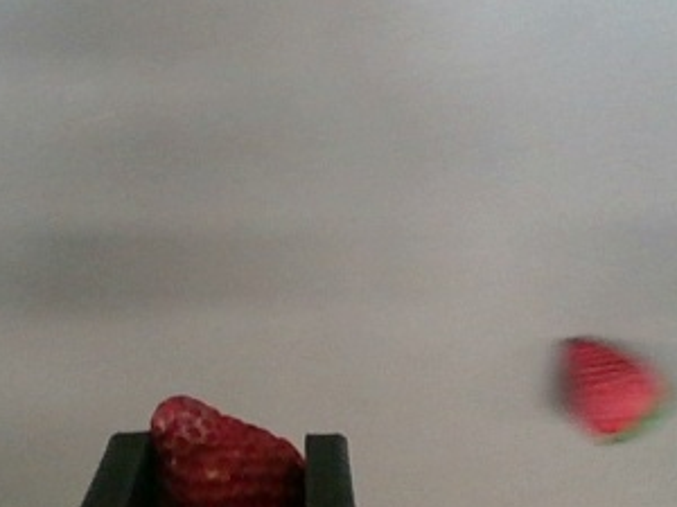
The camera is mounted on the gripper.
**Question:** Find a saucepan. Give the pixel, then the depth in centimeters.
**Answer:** This image doesn't seem to have a saucepan in it.

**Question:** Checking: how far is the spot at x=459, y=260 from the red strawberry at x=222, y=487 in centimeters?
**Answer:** approx 18.4 cm

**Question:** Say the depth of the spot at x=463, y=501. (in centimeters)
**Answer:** 35.3 cm or so.

